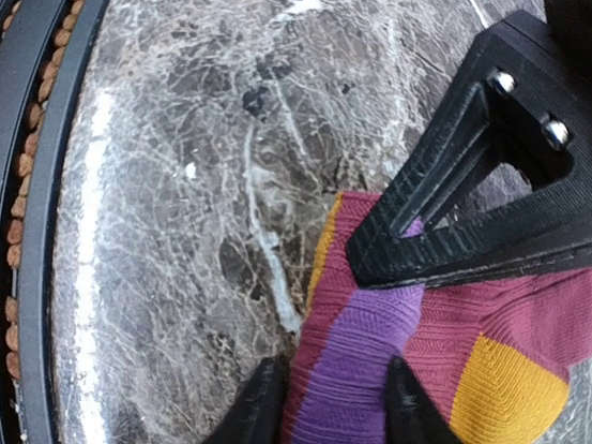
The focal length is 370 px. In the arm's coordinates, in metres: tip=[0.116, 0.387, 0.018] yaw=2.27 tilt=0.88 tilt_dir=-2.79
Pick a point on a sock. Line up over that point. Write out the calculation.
Sock: pixel (490, 348)
Spot straight below the gripper: (333, 373)
Gap right in the image: about 0.061 m
Gap up in the image: about 0.002 m
Image right, in the arm's axes = (cos(yaw), sin(yaw)) = (cos(2.27), sin(2.27)) = (-0.644, 0.765)
Image up, in the arm's axes = (-sin(yaw), cos(yaw)) = (-0.765, -0.644)
Move = gap right * image right + gap up * image up = 0.061 * (-0.644, 0.765) + 0.002 * (-0.765, -0.644) = (-0.041, 0.045) m
Goal = tip + move = (0.116, 0.387) + (-0.041, 0.045) = (0.075, 0.432) m
Distance to move = sqrt((-0.041)^2 + 0.045^2) = 0.061 m
Lined up to begin with (within 0.02 m)? 0.061 >= 0.02, so no
